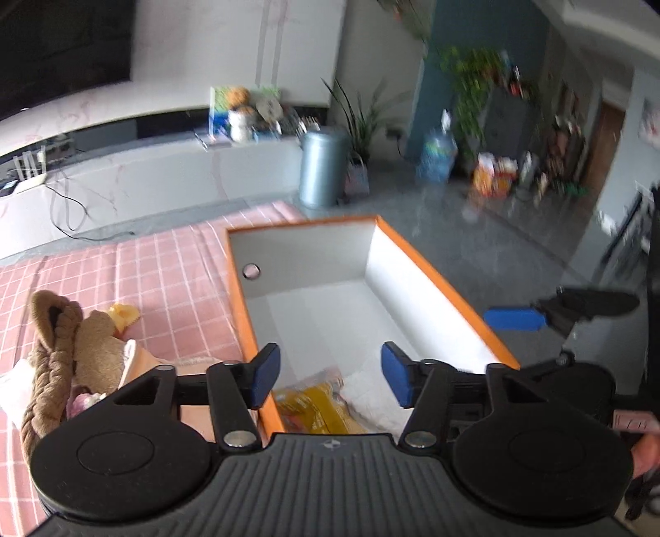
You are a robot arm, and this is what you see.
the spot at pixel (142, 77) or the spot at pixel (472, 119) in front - The spot at pixel (142, 77).
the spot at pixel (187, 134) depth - 4.7 feet.
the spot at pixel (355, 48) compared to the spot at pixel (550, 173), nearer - The spot at pixel (355, 48).
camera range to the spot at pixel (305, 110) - 5.6 feet.
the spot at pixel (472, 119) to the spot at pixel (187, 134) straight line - 7.0 feet.
